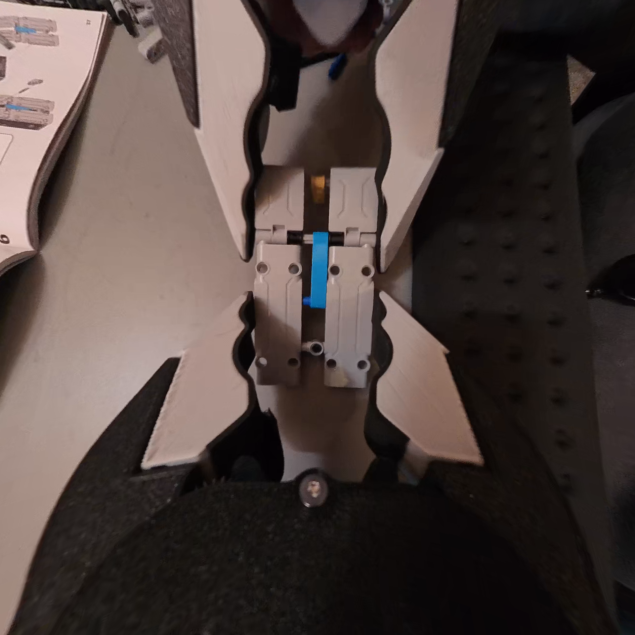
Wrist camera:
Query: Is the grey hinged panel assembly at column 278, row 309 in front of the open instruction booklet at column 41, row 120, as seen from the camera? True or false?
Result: true
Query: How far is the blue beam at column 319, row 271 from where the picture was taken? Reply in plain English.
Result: I'd estimate 5.5 inches.
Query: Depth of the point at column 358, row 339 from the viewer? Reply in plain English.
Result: It's 5.6 inches away.
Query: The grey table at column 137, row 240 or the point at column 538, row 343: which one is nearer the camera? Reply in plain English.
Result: It looks like the point at column 538, row 343 is nearer.
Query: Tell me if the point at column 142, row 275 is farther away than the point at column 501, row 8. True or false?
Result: true
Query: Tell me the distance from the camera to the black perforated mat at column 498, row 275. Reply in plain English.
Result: Estimated at 6.1 inches.
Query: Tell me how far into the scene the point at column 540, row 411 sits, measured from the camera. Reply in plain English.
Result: About 5.6 inches.
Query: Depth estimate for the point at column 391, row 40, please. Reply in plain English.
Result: About 3.4 inches.
